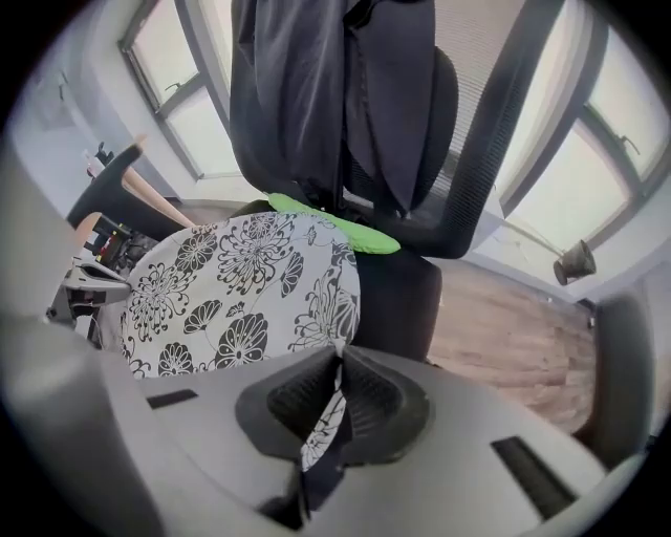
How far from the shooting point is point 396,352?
165 millimetres

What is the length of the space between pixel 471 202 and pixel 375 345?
0.19 meters

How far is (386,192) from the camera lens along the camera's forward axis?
6.71 inches

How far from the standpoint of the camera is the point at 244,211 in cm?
33.0

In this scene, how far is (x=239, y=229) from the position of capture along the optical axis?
25.3 centimetres

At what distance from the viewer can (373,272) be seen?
214 millimetres

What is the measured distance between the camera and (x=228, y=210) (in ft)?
3.37

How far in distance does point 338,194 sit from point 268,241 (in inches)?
5.01

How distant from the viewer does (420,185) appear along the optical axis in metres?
0.14

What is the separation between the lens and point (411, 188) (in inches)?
5.72

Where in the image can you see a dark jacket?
(315, 94)

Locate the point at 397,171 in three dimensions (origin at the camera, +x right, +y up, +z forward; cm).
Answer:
(6.0, 9.6, 13.9)

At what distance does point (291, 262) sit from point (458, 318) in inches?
30.21

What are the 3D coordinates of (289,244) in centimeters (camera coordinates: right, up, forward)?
(-6.8, 3.2, 21.8)

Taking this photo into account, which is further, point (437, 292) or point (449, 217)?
point (437, 292)

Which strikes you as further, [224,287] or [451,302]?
[451,302]

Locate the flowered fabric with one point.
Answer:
(320, 434)

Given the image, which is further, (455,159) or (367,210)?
(367,210)

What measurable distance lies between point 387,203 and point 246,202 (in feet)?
3.47

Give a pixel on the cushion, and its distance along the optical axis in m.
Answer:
(237, 294), 0.204 m
